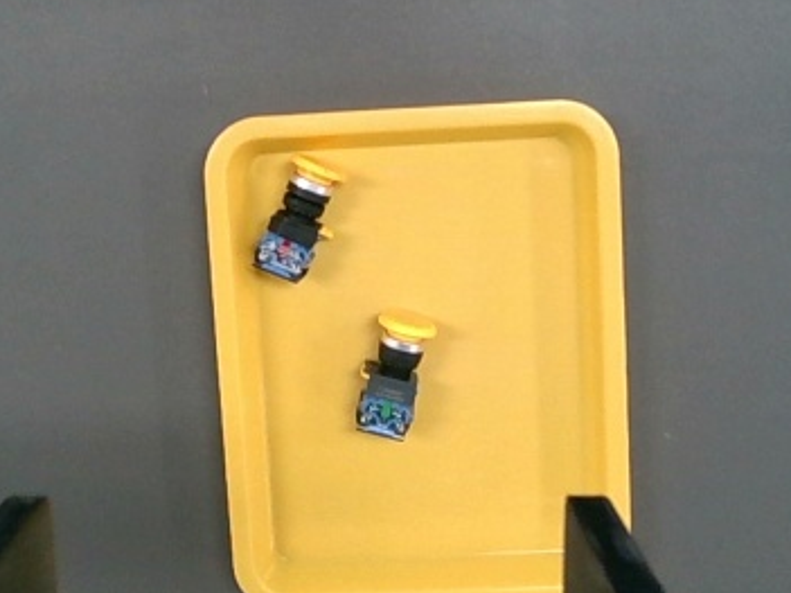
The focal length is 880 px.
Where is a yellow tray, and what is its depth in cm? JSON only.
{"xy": [474, 217], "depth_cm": 58.4}
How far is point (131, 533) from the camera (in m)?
0.614
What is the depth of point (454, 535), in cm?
60.3
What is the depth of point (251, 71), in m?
0.583
